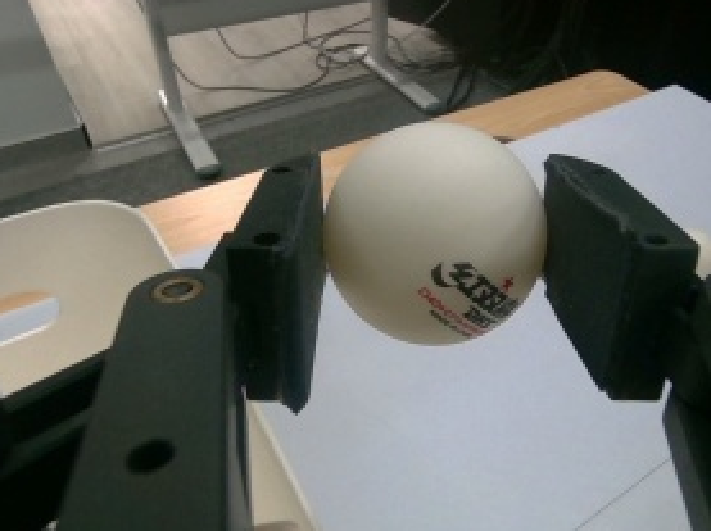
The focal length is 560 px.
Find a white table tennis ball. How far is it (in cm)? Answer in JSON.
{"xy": [432, 229], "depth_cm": 10.2}
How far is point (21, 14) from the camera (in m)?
1.436
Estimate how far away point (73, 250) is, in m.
0.241
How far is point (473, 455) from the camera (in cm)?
31.1
